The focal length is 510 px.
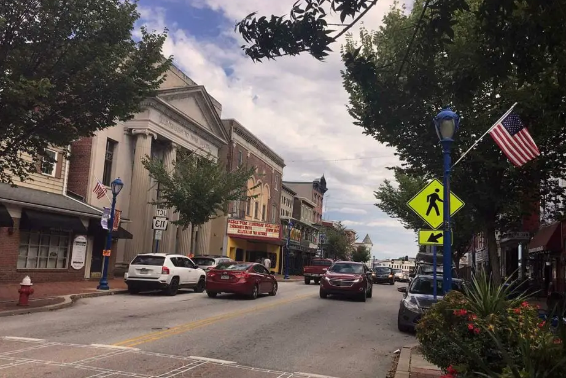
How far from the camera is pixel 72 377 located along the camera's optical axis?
6.57m

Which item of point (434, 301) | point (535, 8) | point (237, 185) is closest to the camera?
point (535, 8)

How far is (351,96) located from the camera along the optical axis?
18.2m

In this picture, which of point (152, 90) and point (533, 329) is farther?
point (152, 90)

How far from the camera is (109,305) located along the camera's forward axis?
606 inches

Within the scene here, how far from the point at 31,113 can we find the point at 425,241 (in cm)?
1053

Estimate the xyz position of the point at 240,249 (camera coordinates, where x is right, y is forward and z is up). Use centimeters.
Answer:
(-375, 4567, -536)

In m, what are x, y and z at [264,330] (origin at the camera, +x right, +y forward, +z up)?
(-0.41, 11.49, -3.18)

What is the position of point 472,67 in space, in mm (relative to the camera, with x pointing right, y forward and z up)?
(2101, 5715, 1341)

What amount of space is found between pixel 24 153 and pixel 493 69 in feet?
70.0

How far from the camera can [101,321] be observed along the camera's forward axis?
468 inches

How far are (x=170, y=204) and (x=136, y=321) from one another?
56.6 ft

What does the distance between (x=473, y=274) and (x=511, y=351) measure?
9.45 feet

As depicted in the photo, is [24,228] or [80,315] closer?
[80,315]

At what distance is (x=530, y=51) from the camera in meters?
5.24

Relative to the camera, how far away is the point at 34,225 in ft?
67.0

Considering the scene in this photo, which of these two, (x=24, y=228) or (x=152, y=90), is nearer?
(x=152, y=90)

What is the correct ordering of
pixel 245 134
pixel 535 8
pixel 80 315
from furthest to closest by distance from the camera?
pixel 245 134 → pixel 80 315 → pixel 535 8

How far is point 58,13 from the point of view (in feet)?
41.2

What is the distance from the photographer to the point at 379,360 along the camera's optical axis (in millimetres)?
9051

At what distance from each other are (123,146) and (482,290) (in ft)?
88.7

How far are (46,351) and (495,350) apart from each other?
21.6ft

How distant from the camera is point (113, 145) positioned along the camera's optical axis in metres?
29.9
